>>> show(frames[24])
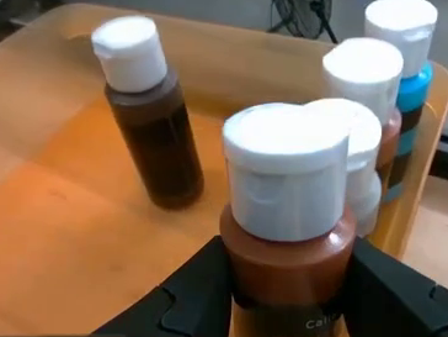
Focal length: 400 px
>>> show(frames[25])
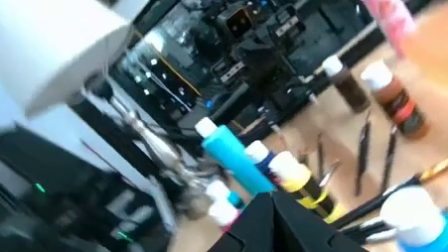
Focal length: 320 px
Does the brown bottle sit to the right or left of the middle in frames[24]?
left
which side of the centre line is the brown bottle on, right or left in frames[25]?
right
